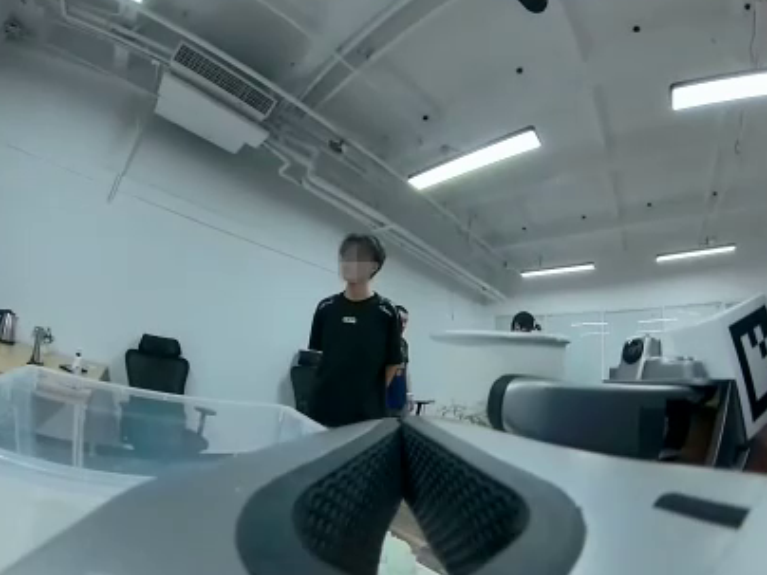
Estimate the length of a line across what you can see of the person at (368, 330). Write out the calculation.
True span ≈ 47.8 cm
Edges: (310, 329), (401, 331)
Span in the image = √((401 - 310)² + (331 - 329)²) = 91 px
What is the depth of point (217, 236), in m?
2.360
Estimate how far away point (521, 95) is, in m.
2.369
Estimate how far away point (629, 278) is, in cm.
441.6
